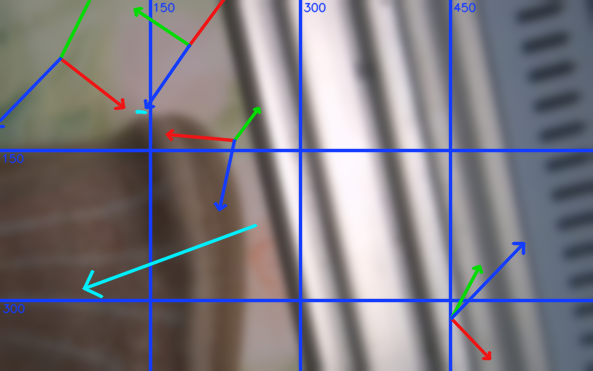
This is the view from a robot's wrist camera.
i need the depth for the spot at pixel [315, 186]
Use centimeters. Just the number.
18.3
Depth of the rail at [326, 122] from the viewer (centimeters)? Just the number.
18.3
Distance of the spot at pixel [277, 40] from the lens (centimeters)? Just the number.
17.8
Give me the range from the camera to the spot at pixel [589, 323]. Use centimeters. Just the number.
21.0
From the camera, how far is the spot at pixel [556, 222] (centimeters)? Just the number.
20.5
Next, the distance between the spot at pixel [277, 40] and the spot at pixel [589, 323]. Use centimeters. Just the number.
16.6
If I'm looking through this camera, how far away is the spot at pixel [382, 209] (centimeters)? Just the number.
19.0
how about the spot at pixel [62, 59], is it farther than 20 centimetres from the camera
No.
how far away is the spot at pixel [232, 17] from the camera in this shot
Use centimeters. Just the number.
17.3
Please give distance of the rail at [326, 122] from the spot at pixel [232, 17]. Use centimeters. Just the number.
5.4
